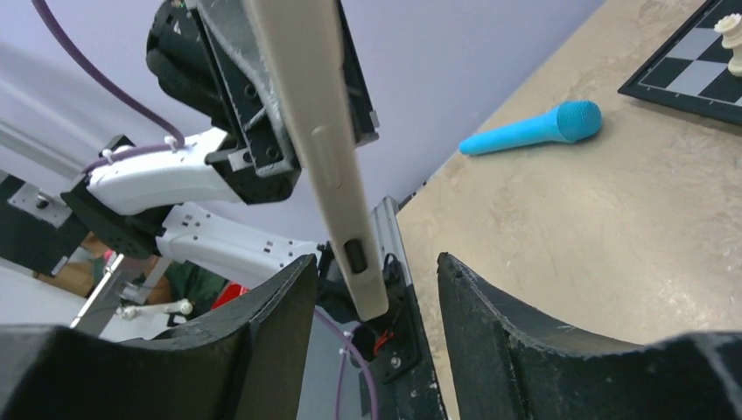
Q1. Is the target, the chessboard at (683, 80), left or right of where the fingers are?
A1. right

Q2. Distance the end effector must still advance to come level with the chessboard at (683, 80)?
A2. 0.264 meters

